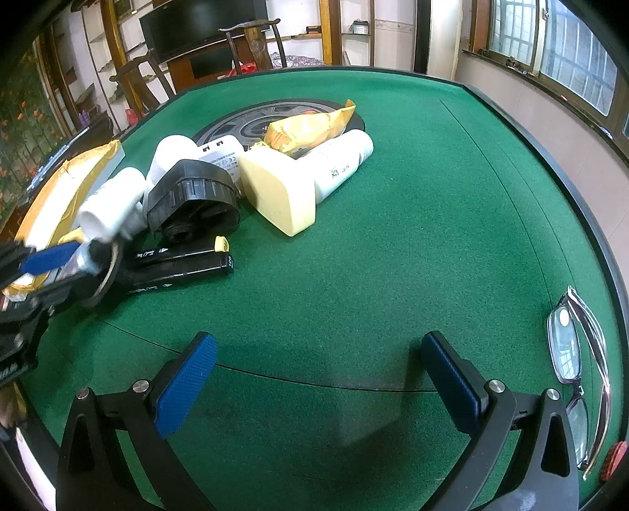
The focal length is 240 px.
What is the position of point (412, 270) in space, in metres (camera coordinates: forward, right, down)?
(0.148, 0.063, 0.002)

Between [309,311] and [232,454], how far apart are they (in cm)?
9.4

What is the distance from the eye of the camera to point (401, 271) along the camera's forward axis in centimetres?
14.8

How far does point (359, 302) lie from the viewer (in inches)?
5.47

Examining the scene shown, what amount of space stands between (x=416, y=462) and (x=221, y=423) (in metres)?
0.105

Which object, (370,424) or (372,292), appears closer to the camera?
(370,424)

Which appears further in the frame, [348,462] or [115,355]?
[115,355]

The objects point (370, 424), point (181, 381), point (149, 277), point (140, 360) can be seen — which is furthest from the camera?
point (149, 277)

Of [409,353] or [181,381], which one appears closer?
[181,381]

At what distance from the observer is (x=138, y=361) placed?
12.1 centimetres

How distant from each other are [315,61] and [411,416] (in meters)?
2.128

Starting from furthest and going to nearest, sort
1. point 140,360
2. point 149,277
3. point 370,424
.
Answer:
point 149,277 > point 140,360 > point 370,424

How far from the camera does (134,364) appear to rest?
0.392 feet

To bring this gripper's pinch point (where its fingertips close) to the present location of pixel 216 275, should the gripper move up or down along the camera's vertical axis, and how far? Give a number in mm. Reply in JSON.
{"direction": "up", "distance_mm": 31}

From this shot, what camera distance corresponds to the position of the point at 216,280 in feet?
0.497

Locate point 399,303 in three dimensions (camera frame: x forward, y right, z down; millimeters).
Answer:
(136, 50, 22)

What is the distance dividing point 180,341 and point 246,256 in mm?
72

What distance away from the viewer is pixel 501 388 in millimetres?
61

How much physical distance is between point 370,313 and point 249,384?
78 mm

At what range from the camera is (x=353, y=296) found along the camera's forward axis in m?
0.141

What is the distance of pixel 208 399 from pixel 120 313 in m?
0.102

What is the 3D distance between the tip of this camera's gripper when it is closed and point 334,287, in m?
0.031

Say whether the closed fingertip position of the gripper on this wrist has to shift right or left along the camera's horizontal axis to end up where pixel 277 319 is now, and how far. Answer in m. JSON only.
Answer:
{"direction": "left", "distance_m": 0.023}

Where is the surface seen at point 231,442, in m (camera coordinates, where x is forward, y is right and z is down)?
(0.097, -0.044, 0.092)

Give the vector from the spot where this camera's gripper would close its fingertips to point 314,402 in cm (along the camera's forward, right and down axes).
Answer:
(-2.0, -0.1, 3.3)

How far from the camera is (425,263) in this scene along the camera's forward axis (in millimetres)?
150

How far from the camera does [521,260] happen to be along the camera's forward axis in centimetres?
14.5
